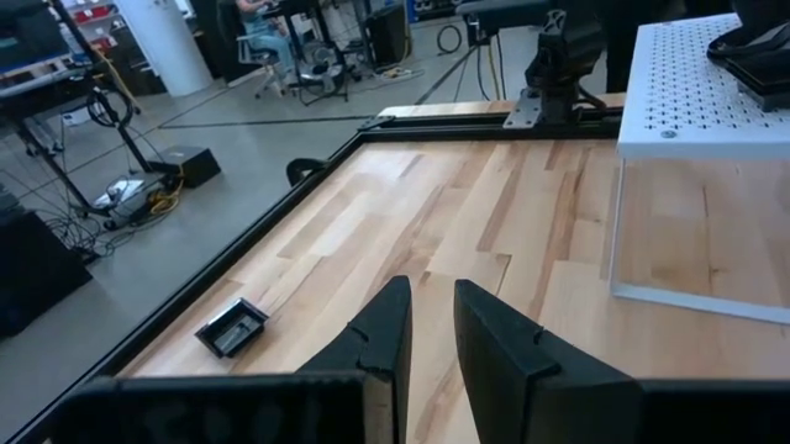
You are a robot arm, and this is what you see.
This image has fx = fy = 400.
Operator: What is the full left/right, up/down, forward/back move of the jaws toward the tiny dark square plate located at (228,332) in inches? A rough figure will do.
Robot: left: 8 inches, then down: 8 inches, then forward: 11 inches
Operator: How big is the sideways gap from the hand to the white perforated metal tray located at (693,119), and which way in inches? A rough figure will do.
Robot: right: 8 inches
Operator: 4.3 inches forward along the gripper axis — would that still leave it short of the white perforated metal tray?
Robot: yes
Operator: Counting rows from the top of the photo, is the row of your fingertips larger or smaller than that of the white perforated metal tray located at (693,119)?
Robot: larger
